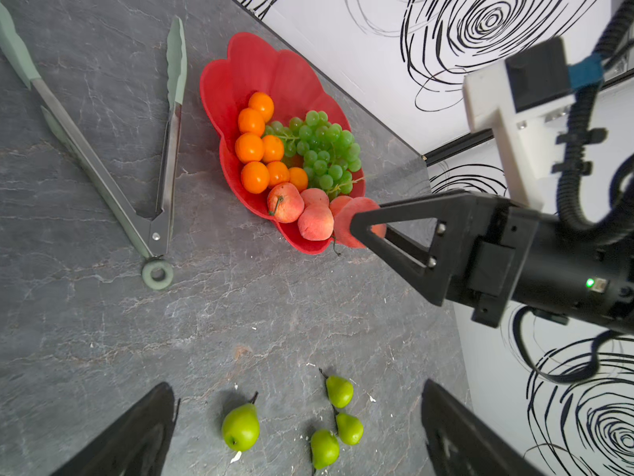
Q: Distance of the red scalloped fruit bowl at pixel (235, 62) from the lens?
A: 28.5 cm
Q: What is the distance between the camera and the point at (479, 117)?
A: 17.1 cm
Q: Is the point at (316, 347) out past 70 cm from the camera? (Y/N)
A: N
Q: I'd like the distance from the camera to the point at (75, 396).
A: 16.7 cm
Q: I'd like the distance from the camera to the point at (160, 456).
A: 8.1 cm
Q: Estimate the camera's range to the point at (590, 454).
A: 56.7 cm
